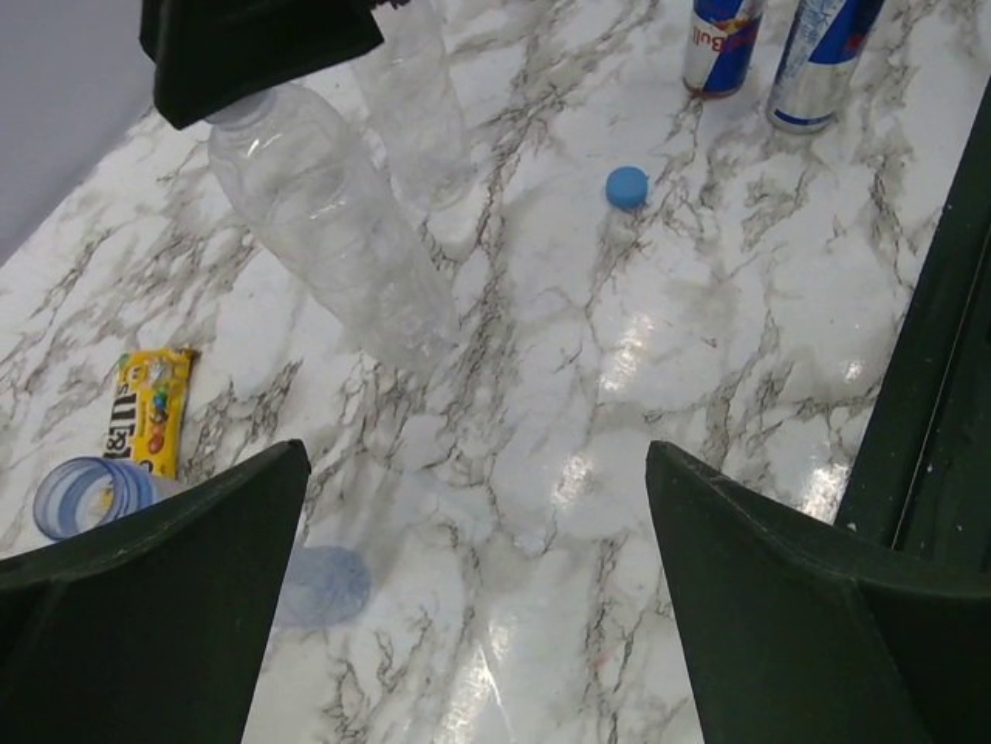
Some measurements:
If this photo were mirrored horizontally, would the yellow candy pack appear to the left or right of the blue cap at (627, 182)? right
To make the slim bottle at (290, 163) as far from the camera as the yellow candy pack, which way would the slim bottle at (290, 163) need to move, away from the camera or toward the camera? away from the camera
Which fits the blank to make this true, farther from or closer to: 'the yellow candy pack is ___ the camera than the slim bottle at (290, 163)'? farther from
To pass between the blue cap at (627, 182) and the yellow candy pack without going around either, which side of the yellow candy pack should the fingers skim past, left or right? right
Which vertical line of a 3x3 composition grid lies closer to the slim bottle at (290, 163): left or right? left
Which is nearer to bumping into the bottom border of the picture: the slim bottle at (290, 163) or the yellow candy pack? the yellow candy pack
